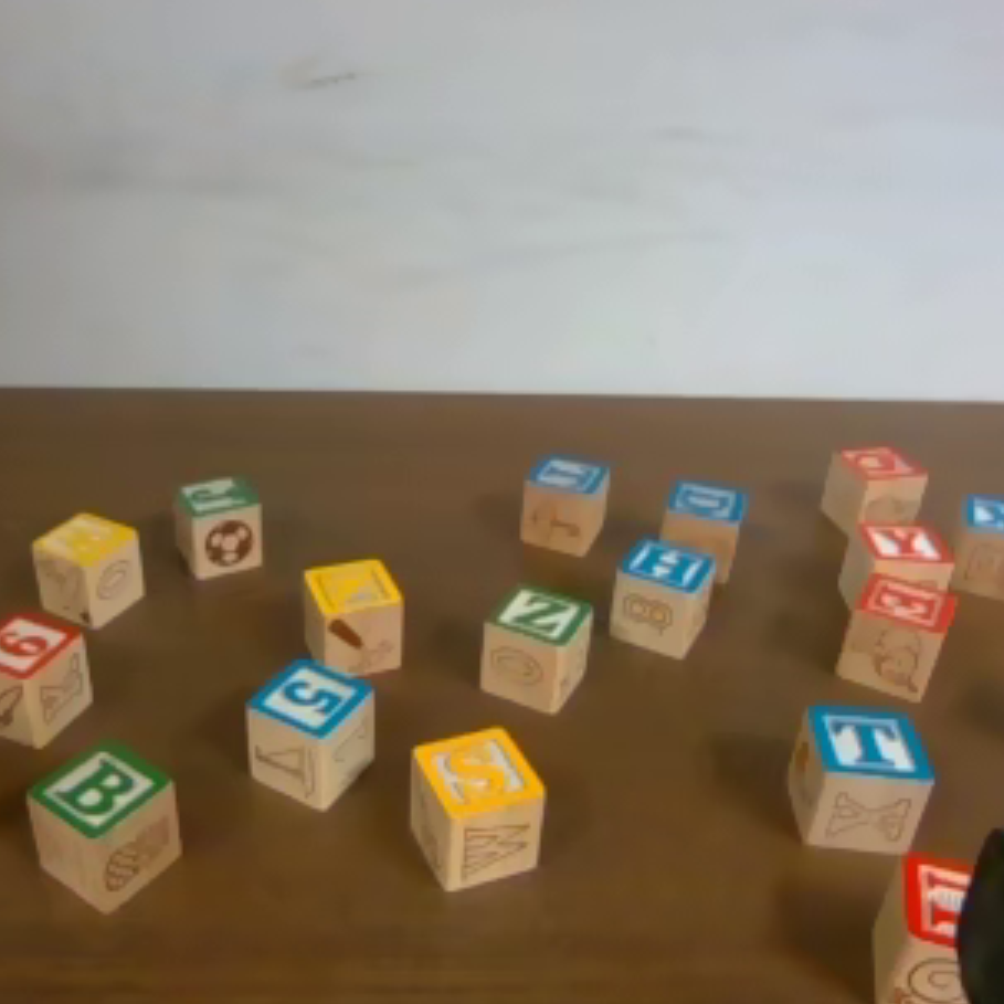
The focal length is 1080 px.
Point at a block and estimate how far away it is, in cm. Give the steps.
Pixel: (478, 796)
Edges: (460, 735), (494, 880)
Span in pixels = sqrt((494 - 460)^2 + (880 - 735)^2) = 149 px
Real span: about 4.3 cm
Depth = focal length * real span / span in pixels = 1080 * 4.3 / 149 = 31.2 cm
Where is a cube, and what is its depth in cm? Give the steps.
Pixel: (104, 810)
Edges: (47, 872), (163, 773)
Span in pixels = sqrt((163 - 47)^2 + (872 - 773)^2) = 153 px
Real span: about 4.5 cm
Depth = focal length * real span / span in pixels = 1080 * 4.5 / 153 = 31.8 cm
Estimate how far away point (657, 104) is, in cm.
54.2
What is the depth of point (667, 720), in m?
0.377
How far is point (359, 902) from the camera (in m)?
0.309
